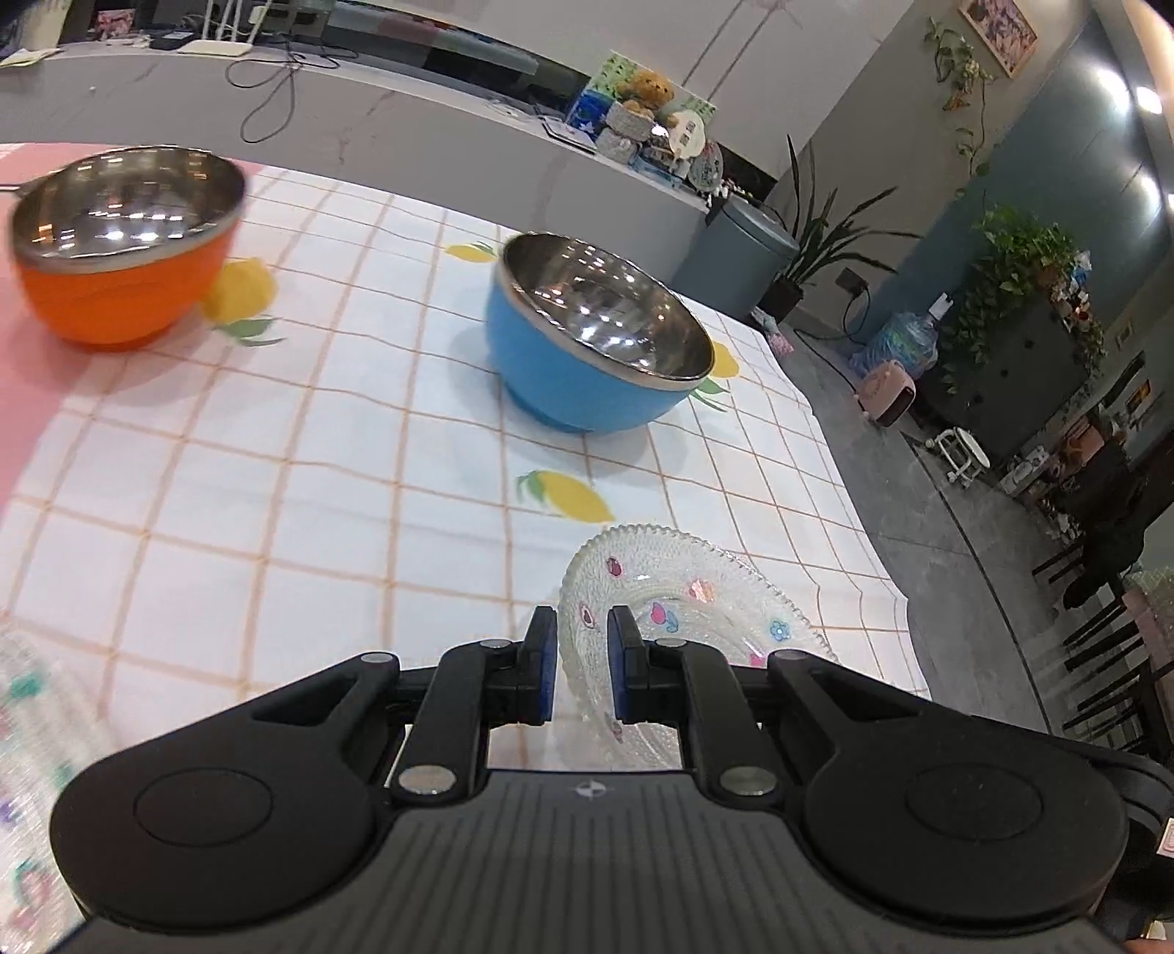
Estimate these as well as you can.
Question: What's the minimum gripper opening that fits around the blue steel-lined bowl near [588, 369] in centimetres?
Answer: 10.5cm or so.

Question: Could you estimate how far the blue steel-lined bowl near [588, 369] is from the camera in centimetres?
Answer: The blue steel-lined bowl near [588, 369] sits about 24.0cm away.

